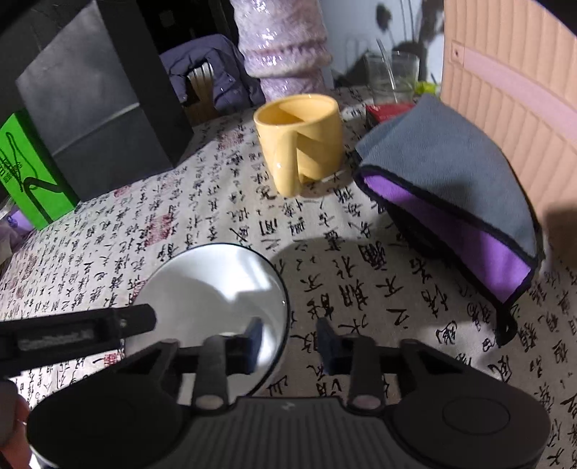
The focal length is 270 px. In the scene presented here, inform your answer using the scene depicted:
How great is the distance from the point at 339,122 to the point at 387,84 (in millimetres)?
184

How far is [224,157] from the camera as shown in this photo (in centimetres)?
38.5

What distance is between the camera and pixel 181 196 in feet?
1.131

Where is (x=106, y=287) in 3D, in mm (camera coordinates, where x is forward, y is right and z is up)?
(273, -225, -33)

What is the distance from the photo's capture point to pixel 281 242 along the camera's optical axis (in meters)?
0.256

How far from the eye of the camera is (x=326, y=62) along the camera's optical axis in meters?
0.317

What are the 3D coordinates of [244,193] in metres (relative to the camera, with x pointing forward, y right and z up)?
(0.313, -0.054, 0.080)

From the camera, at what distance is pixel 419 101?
0.238m

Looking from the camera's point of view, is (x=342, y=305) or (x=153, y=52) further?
(x=153, y=52)

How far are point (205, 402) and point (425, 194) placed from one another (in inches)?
7.97

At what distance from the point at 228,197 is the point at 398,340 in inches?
9.69

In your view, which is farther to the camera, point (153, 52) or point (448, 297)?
point (153, 52)

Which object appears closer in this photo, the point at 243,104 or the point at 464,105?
the point at 464,105

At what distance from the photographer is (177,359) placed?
0.259 feet

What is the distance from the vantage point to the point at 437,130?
0.692ft

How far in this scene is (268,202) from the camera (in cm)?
29.5

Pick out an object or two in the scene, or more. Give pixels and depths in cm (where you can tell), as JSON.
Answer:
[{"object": "yellow mug", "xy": [301, 141], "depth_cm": 25.3}, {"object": "lilac vase", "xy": [281, 51], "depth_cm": 28.7}, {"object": "ribbed tan board", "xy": [512, 90]}, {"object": "black box", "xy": [97, 105], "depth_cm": 28.5}, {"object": "green carton", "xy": [29, 170]}, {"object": "clear glass", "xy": [397, 75]}]

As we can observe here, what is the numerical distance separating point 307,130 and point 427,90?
1.161 feet
